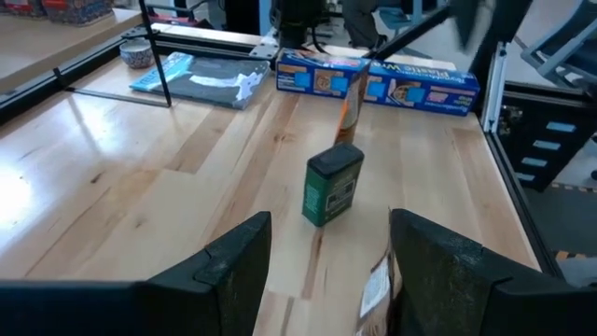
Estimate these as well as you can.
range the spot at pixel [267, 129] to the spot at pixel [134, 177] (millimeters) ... 197
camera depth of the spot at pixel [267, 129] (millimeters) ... 473
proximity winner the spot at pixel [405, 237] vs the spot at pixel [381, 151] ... spot at pixel [405, 237]
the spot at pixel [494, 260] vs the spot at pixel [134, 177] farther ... spot at pixel [134, 177]
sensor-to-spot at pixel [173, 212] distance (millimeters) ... 344
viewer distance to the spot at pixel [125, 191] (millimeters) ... 363
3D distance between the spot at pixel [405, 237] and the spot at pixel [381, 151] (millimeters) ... 371
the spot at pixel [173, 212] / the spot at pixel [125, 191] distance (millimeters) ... 73
